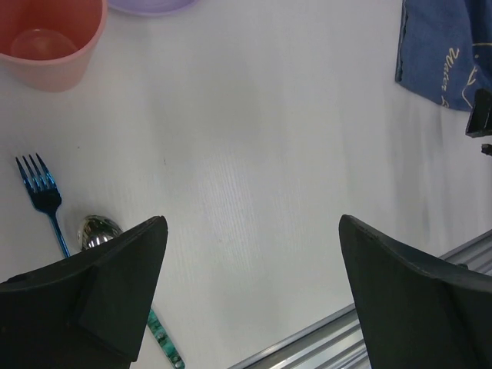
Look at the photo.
Question: If horizontal pixel positions are counted from the image's right edge, is the pink cup's value larger or smaller than the gripper's?
A. larger
B. smaller
Answer: A.

Question: Would pushing the pink cup toward the gripper mean moving it leftward in the camera's view?
A. yes
B. no
Answer: B.

